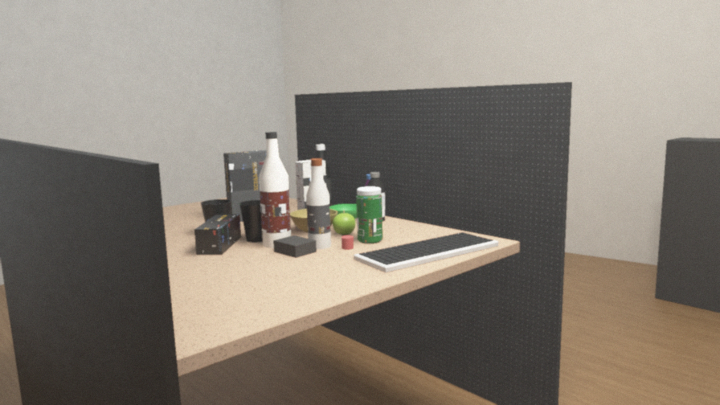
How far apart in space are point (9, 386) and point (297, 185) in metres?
1.378

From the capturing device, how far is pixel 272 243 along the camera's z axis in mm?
1447

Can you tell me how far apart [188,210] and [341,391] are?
84.9 centimetres

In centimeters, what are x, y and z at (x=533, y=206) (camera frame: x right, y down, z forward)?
(51.8, 1.1, 163.9)

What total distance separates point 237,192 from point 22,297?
0.670 meters

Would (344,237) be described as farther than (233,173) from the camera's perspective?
No

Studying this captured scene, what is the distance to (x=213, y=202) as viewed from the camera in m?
1.647

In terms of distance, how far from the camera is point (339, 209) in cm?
183.0

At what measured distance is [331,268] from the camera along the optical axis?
1.255m

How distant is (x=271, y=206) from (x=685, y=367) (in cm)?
169.8

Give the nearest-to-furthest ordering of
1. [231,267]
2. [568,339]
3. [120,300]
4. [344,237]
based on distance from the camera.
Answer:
[120,300], [231,267], [344,237], [568,339]

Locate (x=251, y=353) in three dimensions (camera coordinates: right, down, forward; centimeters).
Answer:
(-45.1, 62.3, 227.7)

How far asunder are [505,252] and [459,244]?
136 mm

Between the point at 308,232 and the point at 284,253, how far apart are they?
3.61 inches

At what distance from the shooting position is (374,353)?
2240 millimetres

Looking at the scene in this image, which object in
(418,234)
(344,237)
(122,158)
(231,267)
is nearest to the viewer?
(122,158)

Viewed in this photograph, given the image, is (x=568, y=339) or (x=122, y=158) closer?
(x=122, y=158)

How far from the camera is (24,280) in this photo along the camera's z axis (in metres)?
1.504

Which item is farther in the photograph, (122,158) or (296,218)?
(296,218)

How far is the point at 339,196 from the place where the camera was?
2.307m

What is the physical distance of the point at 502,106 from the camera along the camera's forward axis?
5.479ft

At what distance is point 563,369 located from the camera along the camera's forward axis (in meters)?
2.074

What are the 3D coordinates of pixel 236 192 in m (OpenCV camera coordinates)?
(-0.394, -0.032, 1.759)
